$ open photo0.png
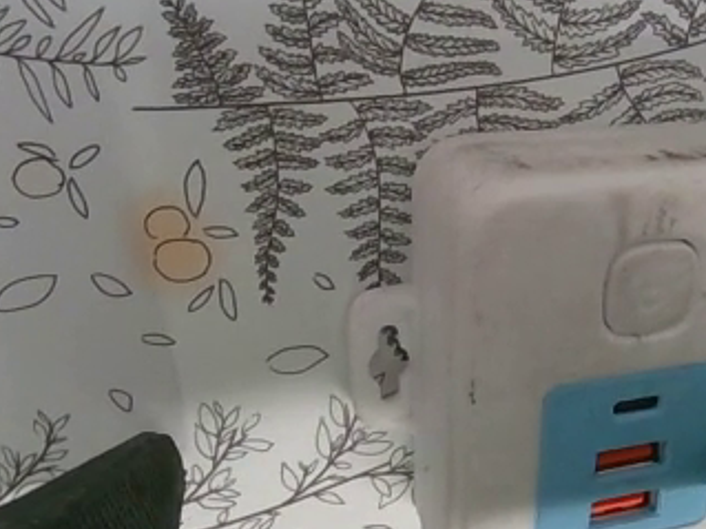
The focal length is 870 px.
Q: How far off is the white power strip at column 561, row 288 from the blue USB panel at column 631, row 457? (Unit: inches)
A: ~1.4 inches
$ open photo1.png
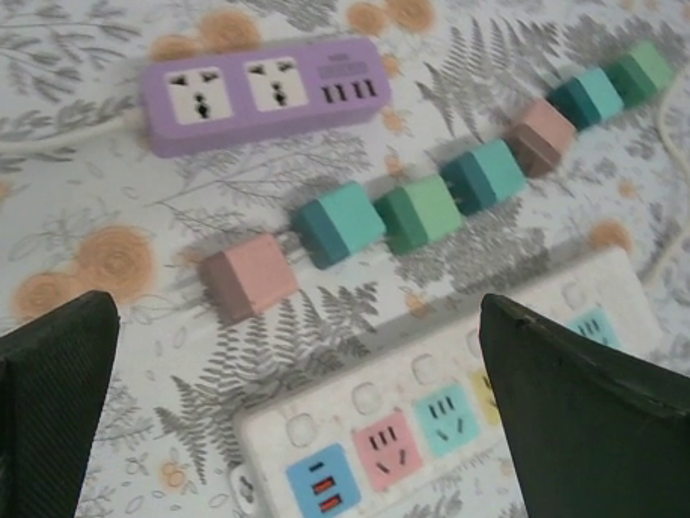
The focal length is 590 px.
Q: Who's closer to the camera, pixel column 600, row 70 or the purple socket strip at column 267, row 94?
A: the purple socket strip at column 267, row 94
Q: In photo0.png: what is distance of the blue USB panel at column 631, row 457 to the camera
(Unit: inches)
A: ~5.5 inches
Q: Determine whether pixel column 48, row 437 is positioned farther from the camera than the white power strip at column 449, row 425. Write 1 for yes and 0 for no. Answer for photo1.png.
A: 0
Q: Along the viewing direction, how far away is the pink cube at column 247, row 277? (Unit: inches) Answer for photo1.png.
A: ~13.1 inches
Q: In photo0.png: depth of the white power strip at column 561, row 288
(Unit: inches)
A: ~4.9 inches
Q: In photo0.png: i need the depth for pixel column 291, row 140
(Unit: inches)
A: ~5.5 inches
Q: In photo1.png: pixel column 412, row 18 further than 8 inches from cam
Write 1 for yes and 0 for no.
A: 1
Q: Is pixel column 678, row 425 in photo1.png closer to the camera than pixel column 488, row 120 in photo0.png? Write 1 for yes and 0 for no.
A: 1
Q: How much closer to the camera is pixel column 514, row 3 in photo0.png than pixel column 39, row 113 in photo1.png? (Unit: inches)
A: 7.5 inches
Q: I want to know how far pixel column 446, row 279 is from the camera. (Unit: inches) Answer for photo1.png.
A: ~16.3 inches
